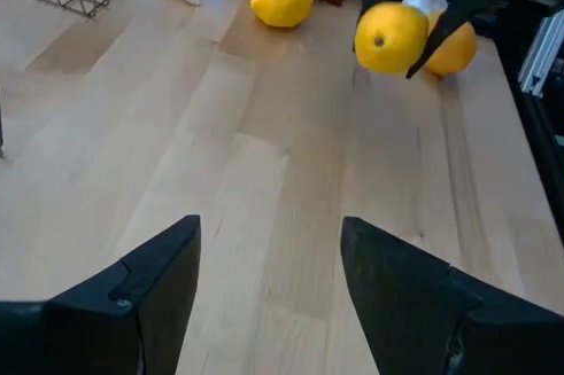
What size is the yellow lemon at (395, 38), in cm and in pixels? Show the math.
True span ~ 4.9 cm
Edge pixels: (357, 29), (423, 46)
Apparent span = sqrt((423 - 357)**2 + (46 - 29)**2) = 68 px
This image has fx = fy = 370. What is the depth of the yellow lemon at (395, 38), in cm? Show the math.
Depth = focal length * true span / apparent span = 370 * 4.9 / 68 = 26.7 cm
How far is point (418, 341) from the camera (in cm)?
6.8
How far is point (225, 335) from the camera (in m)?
0.220
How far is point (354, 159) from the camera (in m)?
0.322
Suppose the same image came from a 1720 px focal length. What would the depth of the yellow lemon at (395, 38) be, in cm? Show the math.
Depth = focal length * true span / apparent span = 1720 * 4.9 / 68 = 123.9 cm
